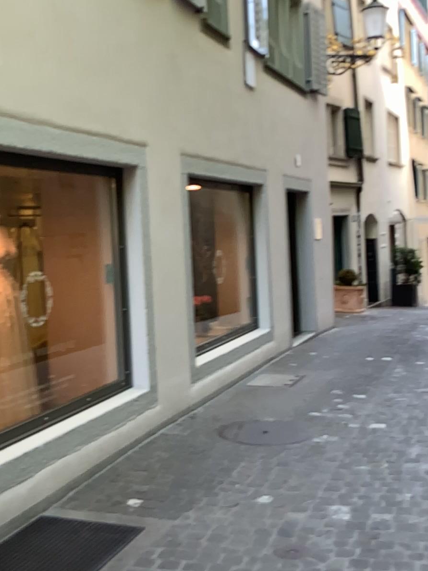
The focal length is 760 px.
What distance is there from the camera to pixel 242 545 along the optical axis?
3735 millimetres

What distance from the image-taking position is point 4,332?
14.6 ft

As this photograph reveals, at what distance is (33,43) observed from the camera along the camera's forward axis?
4334 millimetres

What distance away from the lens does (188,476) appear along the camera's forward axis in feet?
15.5

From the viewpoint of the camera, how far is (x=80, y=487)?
4.59 metres

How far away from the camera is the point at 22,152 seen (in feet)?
14.0

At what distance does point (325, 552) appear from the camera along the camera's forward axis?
3.60 metres

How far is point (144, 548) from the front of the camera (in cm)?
375

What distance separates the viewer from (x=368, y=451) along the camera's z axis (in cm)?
506
